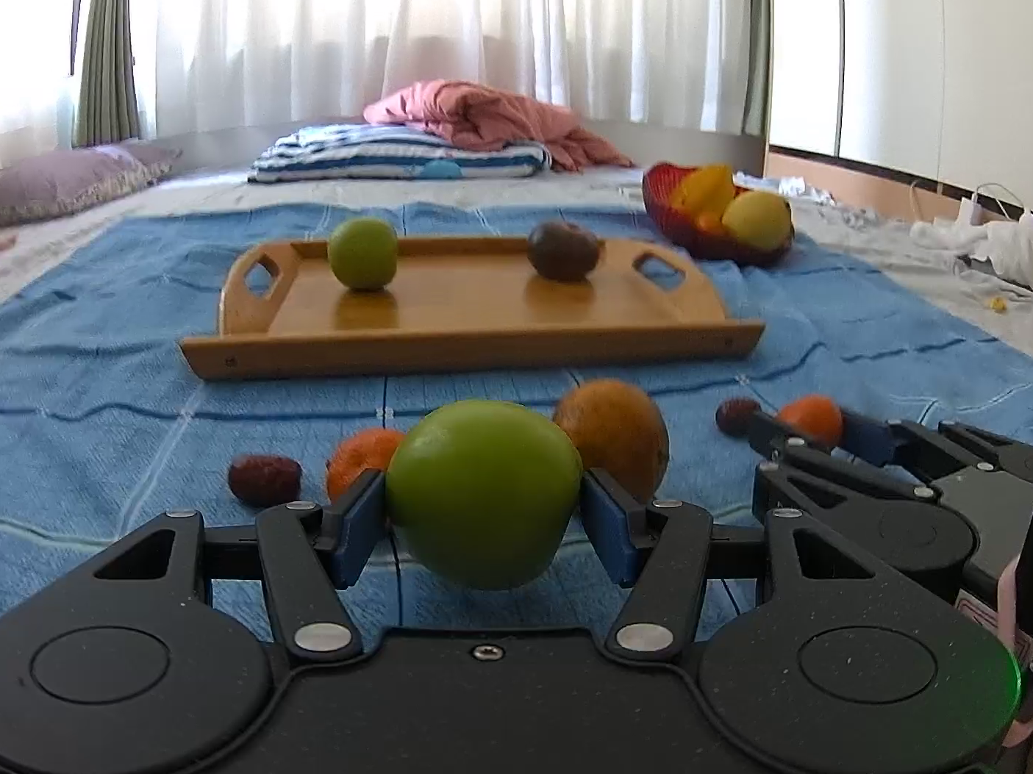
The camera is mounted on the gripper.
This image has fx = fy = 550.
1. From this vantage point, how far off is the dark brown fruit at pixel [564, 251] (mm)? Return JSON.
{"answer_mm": 450}
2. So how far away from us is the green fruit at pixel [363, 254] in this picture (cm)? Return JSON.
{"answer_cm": 39.4}
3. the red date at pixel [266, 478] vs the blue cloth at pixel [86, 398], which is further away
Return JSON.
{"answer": "blue cloth"}
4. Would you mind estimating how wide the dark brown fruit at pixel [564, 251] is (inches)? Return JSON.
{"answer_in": 2.5}
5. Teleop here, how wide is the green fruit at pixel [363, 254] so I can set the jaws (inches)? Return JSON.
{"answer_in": 2.1}
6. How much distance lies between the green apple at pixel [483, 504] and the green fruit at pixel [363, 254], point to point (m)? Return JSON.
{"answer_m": 0.303}
